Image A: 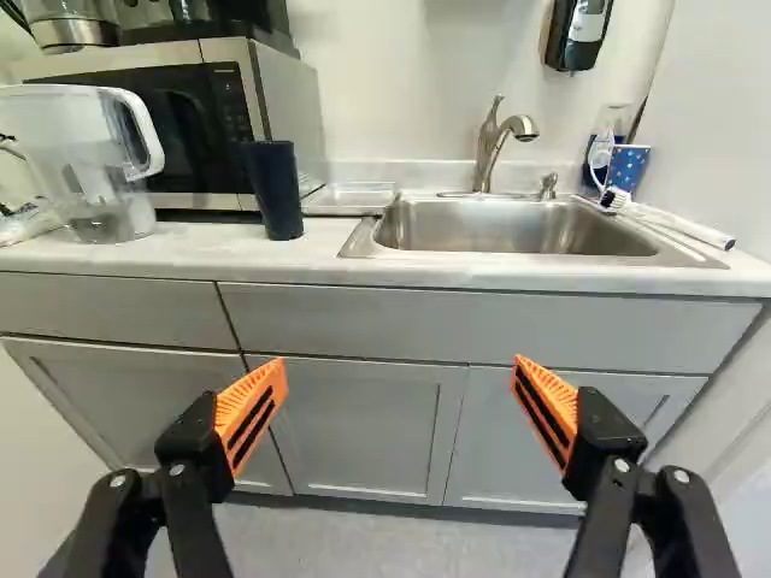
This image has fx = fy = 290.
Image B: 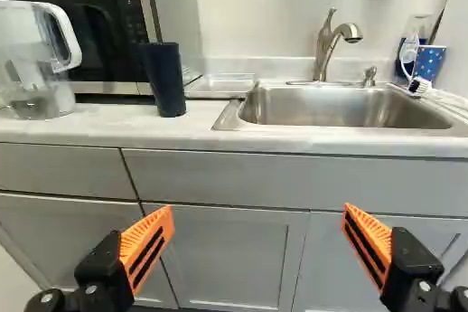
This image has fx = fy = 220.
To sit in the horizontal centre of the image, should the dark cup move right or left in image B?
right
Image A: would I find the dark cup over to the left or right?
left
